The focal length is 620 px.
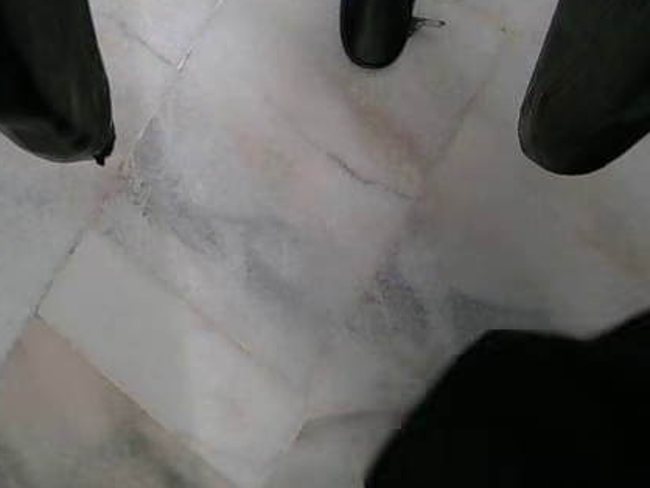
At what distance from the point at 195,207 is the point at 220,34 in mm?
172

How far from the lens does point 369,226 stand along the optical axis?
626 mm

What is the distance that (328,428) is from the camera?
65.3 cm

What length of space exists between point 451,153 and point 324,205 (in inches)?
5.40

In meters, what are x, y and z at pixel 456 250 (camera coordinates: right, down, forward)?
(0.132, 0.007, 0.631)

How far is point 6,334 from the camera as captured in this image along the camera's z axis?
2.064 feet

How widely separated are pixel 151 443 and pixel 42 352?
0.484 ft

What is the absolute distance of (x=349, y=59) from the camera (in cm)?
60.4

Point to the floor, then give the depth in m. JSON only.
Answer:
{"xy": [257, 237], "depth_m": 0.625}

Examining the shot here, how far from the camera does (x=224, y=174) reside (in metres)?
0.61

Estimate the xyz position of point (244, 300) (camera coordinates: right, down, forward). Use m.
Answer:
(-0.082, 0.058, 0.633)

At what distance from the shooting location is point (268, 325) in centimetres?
63.7

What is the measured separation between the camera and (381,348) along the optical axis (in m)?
0.64

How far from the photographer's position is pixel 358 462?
0.66 m

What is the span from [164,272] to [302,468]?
251 millimetres
